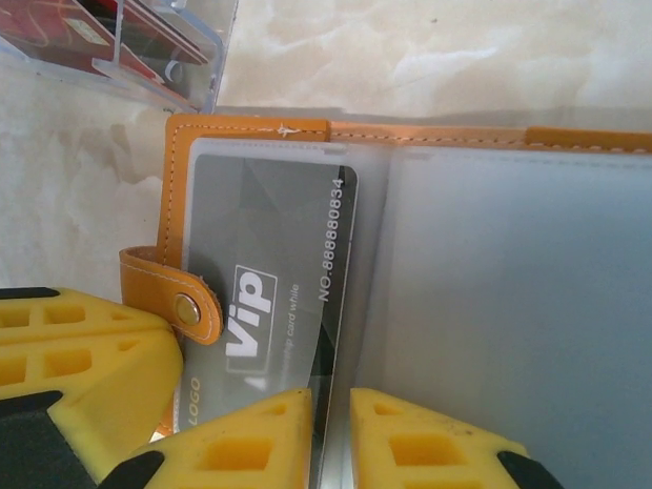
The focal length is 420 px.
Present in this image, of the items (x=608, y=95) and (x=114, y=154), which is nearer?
(x=608, y=95)

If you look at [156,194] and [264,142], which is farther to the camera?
[156,194]

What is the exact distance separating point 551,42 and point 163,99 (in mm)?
112

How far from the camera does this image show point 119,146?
0.148 meters

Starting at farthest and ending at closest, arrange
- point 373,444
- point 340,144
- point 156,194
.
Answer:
point 156,194 > point 340,144 > point 373,444

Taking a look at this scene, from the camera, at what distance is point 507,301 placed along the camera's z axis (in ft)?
0.255

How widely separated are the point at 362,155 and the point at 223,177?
4.1 centimetres

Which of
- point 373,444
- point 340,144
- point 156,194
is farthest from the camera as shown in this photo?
point 156,194

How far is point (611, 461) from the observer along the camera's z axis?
72 mm

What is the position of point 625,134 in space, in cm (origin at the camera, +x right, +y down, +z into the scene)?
(5.2, -1.9, 7.0)

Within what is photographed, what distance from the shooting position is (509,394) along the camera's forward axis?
7.9 centimetres

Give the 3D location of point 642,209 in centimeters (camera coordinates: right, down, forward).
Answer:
(5.3, -0.6, 6.8)

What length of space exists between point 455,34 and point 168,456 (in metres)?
0.095

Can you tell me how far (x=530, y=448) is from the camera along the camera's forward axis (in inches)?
3.09

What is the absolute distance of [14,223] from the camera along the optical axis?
193mm

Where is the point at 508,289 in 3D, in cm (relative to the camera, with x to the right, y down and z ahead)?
(3.5, 0.9, 7.8)

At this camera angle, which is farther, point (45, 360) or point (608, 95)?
point (45, 360)

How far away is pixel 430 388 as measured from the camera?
3.42 inches

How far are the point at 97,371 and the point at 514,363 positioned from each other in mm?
92

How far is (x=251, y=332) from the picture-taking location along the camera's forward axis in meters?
0.107

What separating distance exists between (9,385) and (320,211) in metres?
0.077

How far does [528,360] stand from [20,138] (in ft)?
0.716

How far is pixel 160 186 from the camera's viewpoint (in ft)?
0.450
